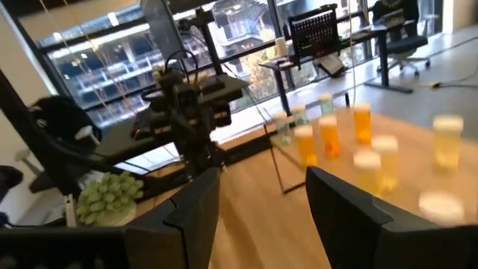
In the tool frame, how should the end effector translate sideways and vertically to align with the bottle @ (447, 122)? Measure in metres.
Right by 0.217m / down by 0.026m
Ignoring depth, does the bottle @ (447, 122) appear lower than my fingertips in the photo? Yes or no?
No
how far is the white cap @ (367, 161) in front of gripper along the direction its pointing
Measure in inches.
About 5.2in
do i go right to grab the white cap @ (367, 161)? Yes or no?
Yes
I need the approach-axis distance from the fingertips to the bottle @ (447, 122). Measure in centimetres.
About 16.1cm
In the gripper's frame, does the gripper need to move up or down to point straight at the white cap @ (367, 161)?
Down
